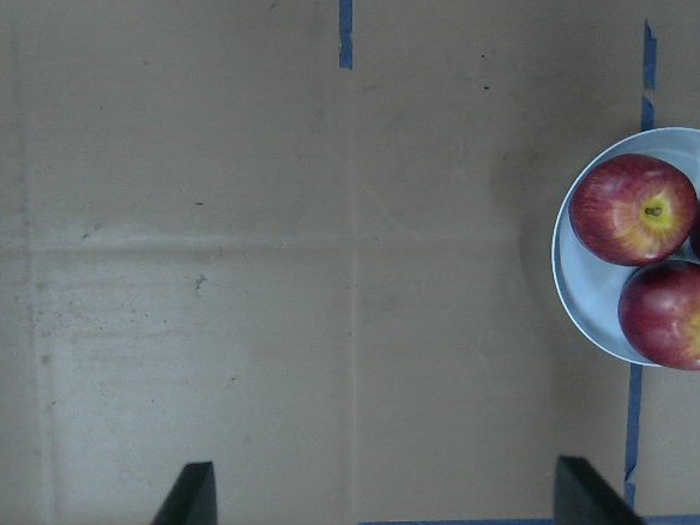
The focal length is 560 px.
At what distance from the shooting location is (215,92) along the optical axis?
0.421 metres

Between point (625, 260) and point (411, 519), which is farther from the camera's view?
point (411, 519)

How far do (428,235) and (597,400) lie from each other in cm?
19.6

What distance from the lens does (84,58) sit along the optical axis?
16.30 inches

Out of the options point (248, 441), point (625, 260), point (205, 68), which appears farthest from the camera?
point (248, 441)

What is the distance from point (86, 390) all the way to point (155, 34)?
280 millimetres

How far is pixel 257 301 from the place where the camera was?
1.433ft

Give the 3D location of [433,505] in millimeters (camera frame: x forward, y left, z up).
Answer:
(459, -69, -202)

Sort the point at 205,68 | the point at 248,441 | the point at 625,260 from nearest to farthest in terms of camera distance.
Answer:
the point at 625,260
the point at 205,68
the point at 248,441

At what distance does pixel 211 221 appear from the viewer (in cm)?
43.0

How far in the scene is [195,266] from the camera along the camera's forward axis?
0.432 metres

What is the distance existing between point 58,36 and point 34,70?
0.031 metres

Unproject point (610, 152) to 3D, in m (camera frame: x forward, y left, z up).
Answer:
(0.421, -0.195, 0.082)

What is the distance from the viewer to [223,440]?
1.463ft

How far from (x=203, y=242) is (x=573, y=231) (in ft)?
0.936

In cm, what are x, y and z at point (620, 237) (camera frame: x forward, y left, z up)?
(37.7, -18.1, 1.6)

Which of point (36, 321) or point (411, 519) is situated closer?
point (36, 321)

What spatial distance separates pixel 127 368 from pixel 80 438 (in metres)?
0.070

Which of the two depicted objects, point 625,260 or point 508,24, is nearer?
point 625,260

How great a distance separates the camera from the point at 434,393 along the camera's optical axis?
45.0cm

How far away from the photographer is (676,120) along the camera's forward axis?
0.438 metres

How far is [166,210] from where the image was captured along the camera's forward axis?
0.427 m

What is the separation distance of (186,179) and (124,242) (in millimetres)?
69
